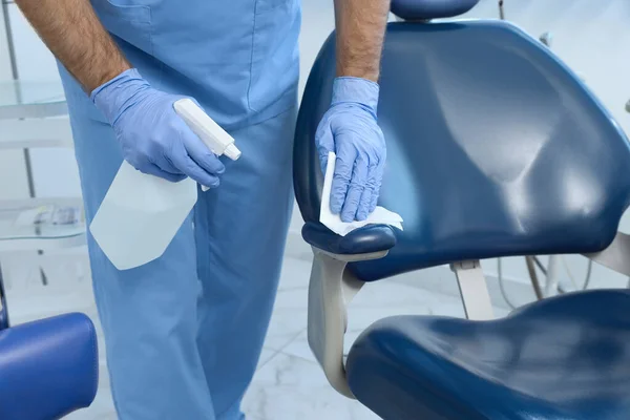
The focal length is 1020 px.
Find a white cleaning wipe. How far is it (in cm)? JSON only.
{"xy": [336, 218], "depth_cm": 133.2}
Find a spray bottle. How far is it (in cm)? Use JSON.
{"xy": [152, 200], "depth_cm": 135.3}
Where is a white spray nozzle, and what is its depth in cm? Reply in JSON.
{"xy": [207, 130], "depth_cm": 127.5}
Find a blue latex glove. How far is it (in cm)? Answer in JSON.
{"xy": [353, 147], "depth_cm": 136.3}
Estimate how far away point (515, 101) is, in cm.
155.8
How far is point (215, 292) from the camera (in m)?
1.644
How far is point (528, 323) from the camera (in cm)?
145.6
